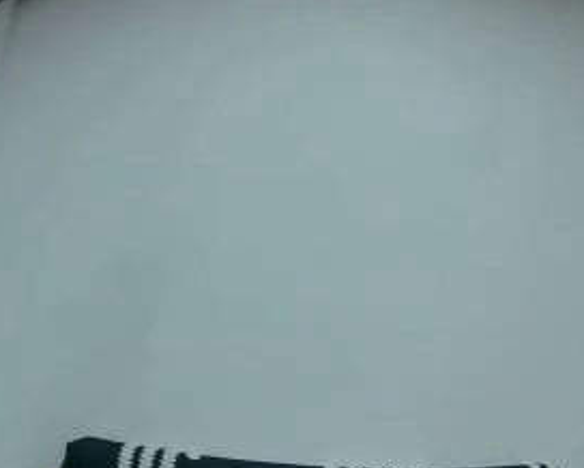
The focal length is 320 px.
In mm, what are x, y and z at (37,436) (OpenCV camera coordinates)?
(-810, 657, 698)

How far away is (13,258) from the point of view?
0.875 m

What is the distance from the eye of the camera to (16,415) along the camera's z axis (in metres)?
0.710

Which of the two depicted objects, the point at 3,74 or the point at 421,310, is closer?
the point at 421,310

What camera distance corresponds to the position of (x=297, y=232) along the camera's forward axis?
0.948 m

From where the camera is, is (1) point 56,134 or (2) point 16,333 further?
(1) point 56,134

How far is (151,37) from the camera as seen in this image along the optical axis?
44.91 inches

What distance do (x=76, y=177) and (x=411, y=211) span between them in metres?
1.055

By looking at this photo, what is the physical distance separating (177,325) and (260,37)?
39.80 inches

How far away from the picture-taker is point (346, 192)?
3.241 feet

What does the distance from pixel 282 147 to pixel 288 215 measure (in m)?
0.215

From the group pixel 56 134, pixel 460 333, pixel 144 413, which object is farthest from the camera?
pixel 56 134

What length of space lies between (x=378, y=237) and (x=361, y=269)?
102mm

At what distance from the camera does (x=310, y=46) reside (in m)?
1.131

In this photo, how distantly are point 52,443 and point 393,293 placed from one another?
1.166m

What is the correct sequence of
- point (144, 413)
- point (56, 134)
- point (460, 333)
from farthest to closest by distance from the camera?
point (56, 134) > point (460, 333) > point (144, 413)

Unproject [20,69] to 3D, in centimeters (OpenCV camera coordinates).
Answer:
(-110.2, -84.2, 111.7)

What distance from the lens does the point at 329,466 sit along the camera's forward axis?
0.763m

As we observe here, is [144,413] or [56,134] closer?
[144,413]

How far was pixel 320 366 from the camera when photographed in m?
0.852

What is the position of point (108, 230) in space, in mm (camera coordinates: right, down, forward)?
(-560, -34, 920)

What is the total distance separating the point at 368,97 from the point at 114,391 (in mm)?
1198

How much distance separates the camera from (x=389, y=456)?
79.5 cm
